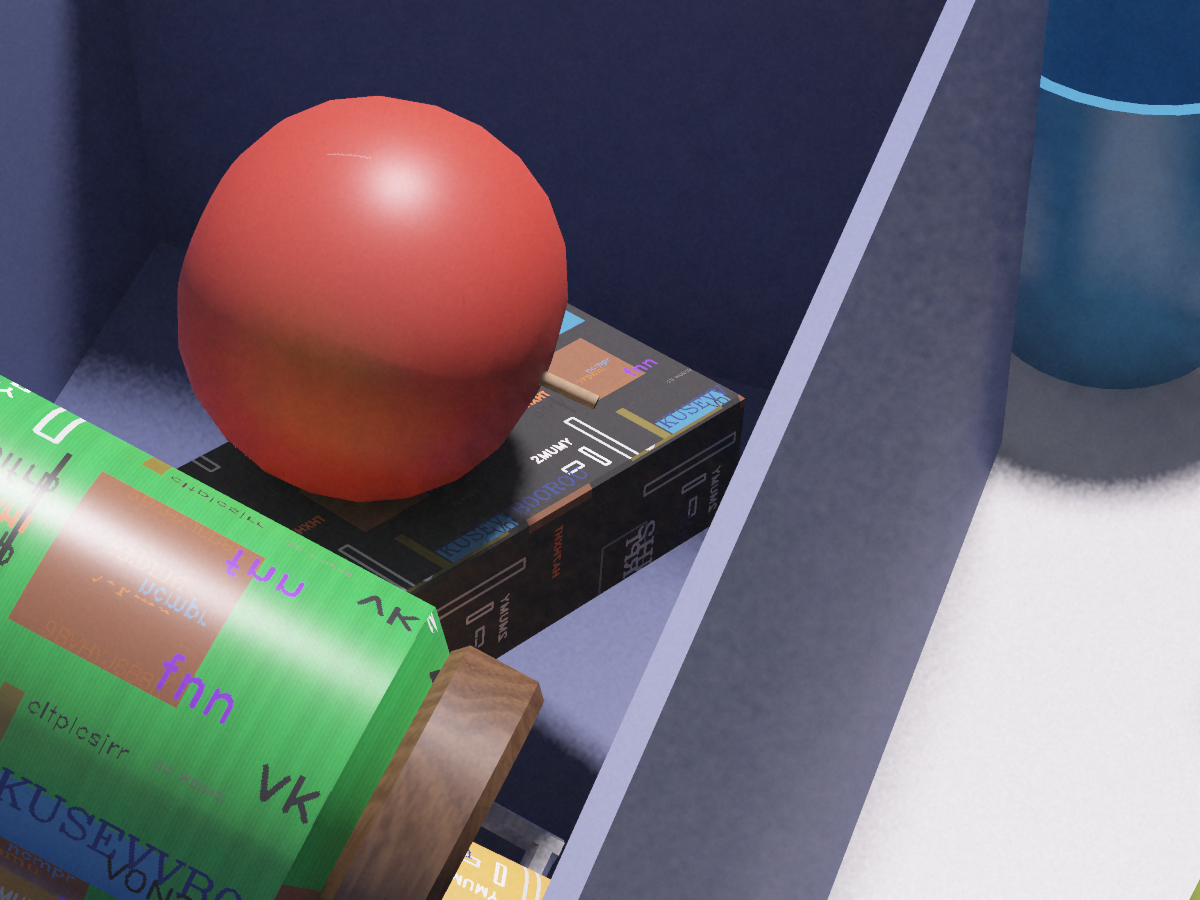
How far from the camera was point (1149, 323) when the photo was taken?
2.398ft

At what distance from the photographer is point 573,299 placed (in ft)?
2.45

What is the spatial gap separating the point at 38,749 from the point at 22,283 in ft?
0.87

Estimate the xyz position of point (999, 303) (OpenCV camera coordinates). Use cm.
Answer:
(7.9, -2.9, 68.5)

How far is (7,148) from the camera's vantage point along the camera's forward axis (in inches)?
27.25

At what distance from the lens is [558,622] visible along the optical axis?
70.1 centimetres

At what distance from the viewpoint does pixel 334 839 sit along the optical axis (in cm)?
46.6

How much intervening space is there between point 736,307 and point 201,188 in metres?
0.12

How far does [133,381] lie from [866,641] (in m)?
0.20

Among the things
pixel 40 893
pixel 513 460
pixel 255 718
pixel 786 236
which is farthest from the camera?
pixel 786 236

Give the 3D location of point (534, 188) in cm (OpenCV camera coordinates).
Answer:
(-1.1, -4.3, 56.9)

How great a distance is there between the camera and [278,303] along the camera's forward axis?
1.794ft

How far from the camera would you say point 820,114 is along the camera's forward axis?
68.6 cm

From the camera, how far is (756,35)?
677mm

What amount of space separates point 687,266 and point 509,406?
0.556 feet

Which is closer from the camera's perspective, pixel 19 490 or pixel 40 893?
pixel 19 490

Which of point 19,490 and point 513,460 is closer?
point 19,490

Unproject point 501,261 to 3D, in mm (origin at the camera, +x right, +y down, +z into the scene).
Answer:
(-16, -30, 553)

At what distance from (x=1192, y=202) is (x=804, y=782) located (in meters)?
0.17

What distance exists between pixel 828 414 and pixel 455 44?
199 millimetres

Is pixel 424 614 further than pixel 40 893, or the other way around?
pixel 40 893

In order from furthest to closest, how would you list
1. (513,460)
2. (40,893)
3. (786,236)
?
1. (786,236)
2. (513,460)
3. (40,893)

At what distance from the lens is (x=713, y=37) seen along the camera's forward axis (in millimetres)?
681
